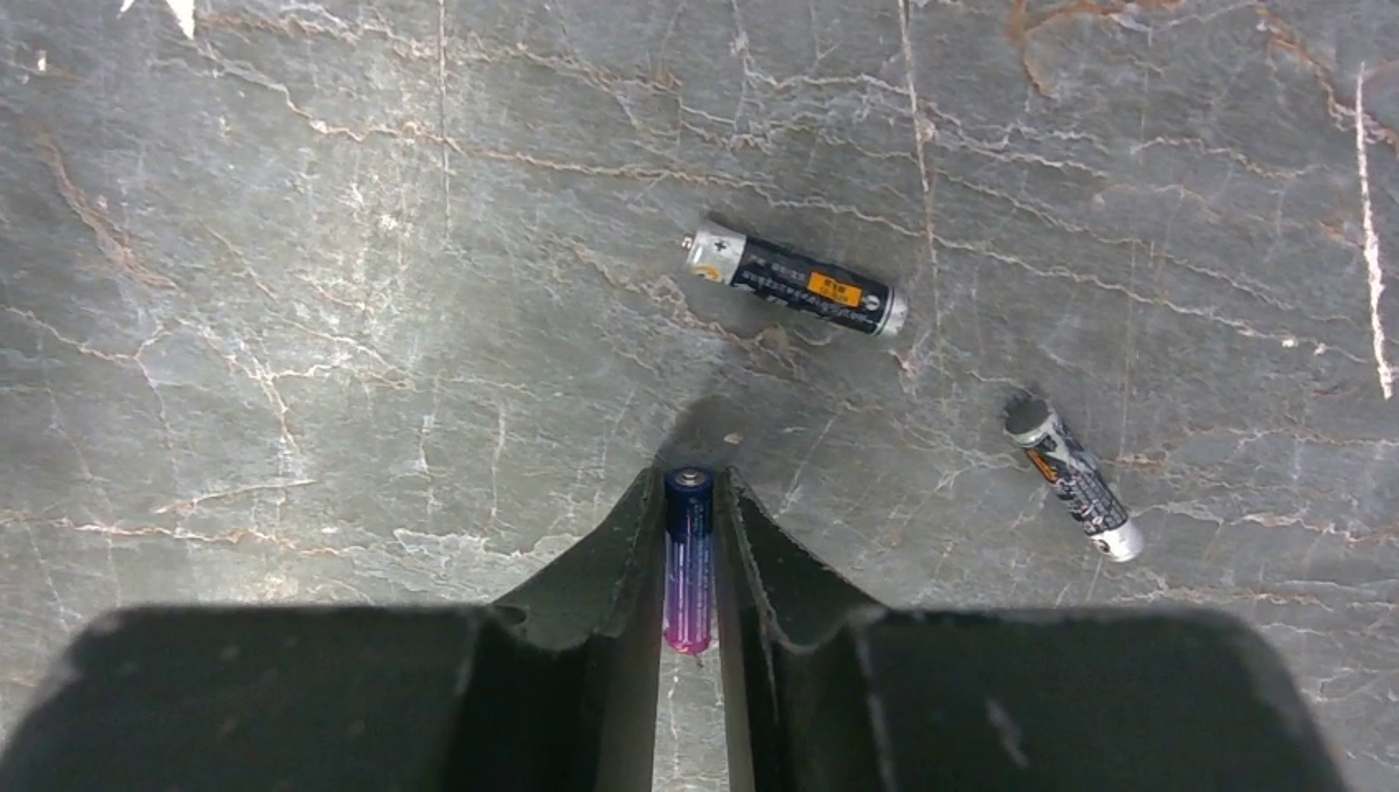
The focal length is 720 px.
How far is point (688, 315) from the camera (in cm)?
13.9
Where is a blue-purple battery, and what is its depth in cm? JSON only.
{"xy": [687, 479], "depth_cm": 14.8}
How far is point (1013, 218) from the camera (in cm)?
13.3
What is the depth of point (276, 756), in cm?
3.0
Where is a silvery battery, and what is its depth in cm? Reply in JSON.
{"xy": [736, 259], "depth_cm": 12.5}
